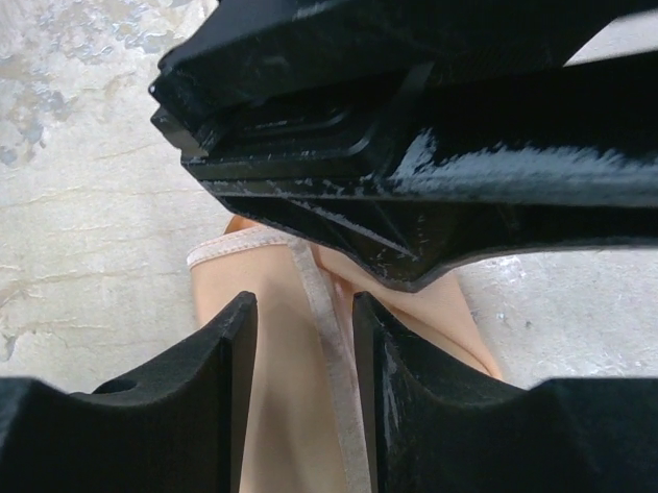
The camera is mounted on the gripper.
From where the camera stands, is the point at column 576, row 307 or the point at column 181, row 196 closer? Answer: The point at column 576, row 307
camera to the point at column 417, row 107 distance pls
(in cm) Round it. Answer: 7 centimeters
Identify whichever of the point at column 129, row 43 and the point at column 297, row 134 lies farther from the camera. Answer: The point at column 129, row 43
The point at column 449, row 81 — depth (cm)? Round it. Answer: 7 centimeters
